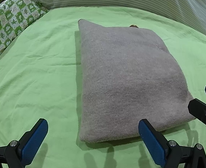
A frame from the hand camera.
(1) depth from camera for the grey knitted garment at (128, 78)
Give it in centimetres.
Solution: Roughly 16.6 cm from the viewpoint.
(2) Estimate depth: the point at (57, 153). Give it in centimetres.
Solution: Somewhere near 14.9 cm.
(3) the point at (37, 31) vs the point at (72, 71), which is further away
Solution: That would be the point at (37, 31).
(4) Compare the depth of the point at (147, 79) and the green bedsheet at (23, 81); which is closer to the camera?
Solution: The point at (147, 79) is closest.
(5) From this vantage point, how far off is the point at (114, 164)? Give it in centimetres.
Solution: Estimated at 14.7 cm.
(6) Which is further into the scene, the point at (77, 167) or the point at (186, 59)?
Solution: The point at (186, 59), by depth.
